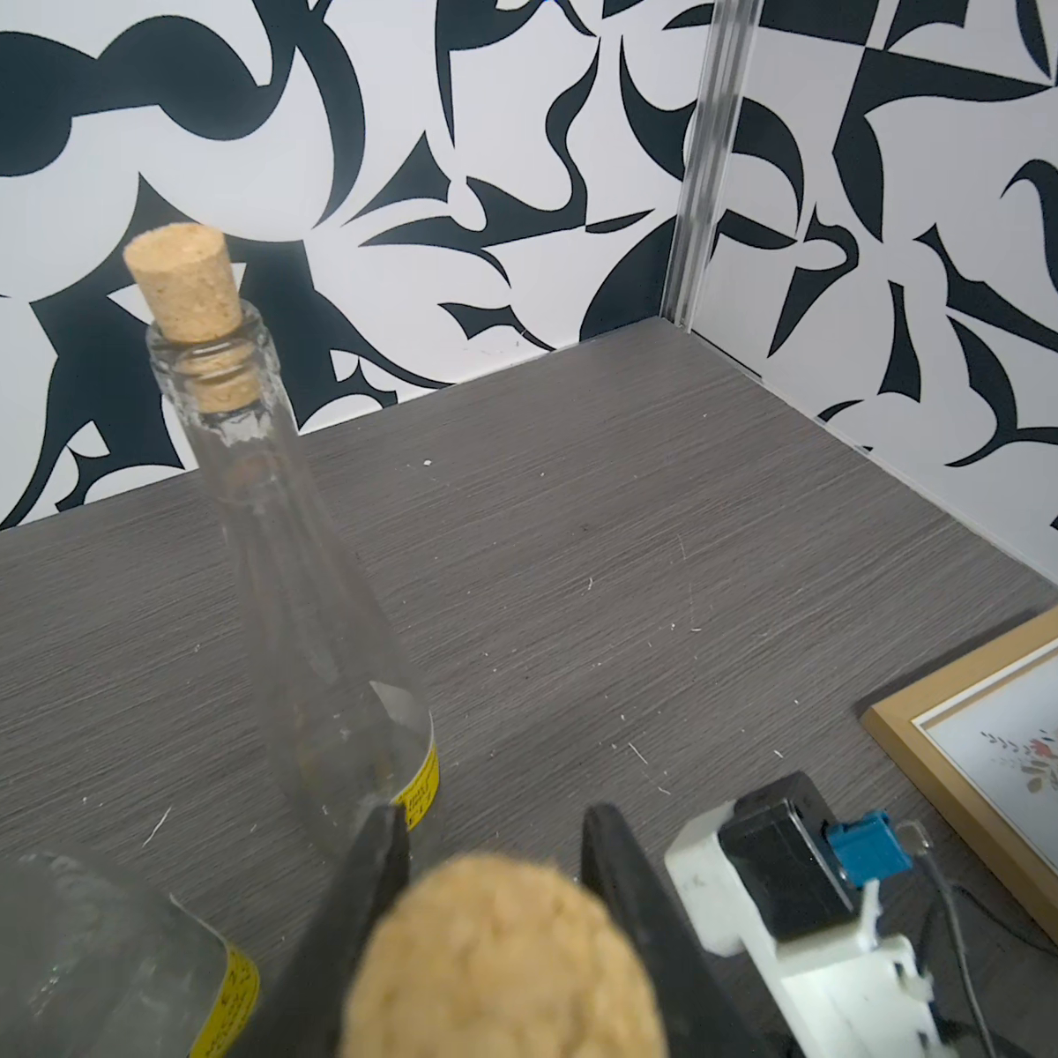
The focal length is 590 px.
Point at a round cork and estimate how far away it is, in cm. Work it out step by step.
Pixel: (500, 964)
Edge pixels: (363, 956), (636, 956)
Apparent size = 636 - 363 = 273 px
Real size: about 2.9 cm
Depth = focal length * real size / apparent size = 590 * 2.9 / 273 = 6.3 cm
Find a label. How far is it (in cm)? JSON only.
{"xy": [230, 1001], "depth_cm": 22.2}
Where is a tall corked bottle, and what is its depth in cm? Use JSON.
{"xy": [341, 707], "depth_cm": 23.0}
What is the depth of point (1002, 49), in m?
0.457
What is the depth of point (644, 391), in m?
0.690
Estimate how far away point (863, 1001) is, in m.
0.193
